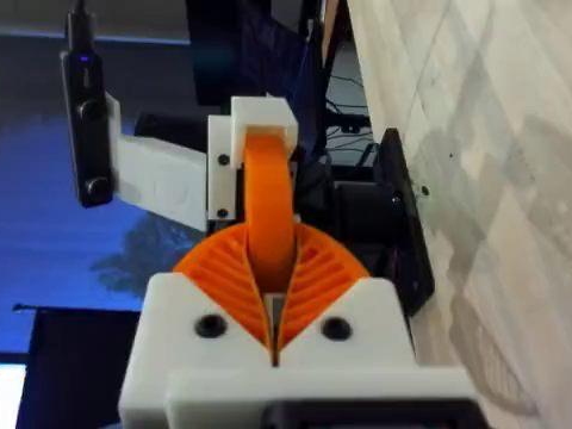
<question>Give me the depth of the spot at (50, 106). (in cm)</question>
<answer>280.5 cm</answer>
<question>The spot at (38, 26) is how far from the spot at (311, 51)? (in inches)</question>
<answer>121.8 in</answer>
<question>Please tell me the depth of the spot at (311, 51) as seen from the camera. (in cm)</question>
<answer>92.9 cm</answer>
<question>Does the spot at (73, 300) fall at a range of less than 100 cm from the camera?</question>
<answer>No</answer>
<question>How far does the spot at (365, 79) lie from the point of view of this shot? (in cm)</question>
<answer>63.9 cm</answer>
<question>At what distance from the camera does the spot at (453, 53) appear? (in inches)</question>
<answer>14.5 in</answer>
